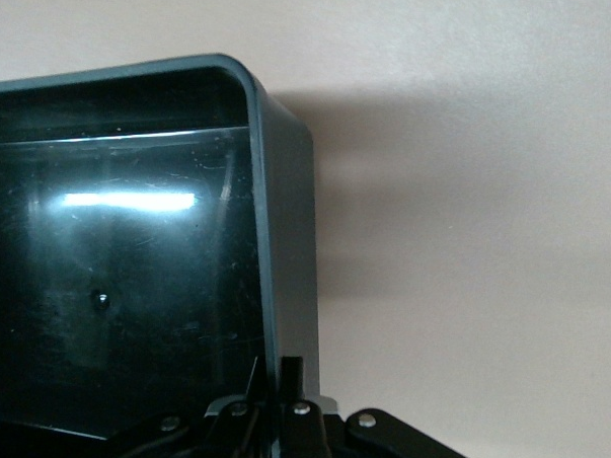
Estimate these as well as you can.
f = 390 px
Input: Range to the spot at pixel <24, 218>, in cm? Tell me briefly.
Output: From where the picture was taken, the spot at pixel <24, 218> is about 27.4 centimeters away.
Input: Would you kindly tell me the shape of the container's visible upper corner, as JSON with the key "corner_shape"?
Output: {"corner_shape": "rounded"}
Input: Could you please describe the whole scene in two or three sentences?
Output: A dark, open container with a scuffed, glossy interior takes up the left part of the view, resting on a plain pale surface. A bright streak of light reflects inside it, and soft shadows fall to its right. Black gripper fingers with metal screws reach in from the bottom edge.
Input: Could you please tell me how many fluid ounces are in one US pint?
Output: 16 US fluid ounces
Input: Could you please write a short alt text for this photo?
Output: A black gripper is positioned at the edge of a dark, shiny container on a pale surface.
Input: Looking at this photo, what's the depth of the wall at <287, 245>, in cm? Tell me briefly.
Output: The wall at <287, 245> sits 15.2 centimeters from the camera.
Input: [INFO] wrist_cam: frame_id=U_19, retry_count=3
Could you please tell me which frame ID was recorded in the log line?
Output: The recorded frame ID was U_19.
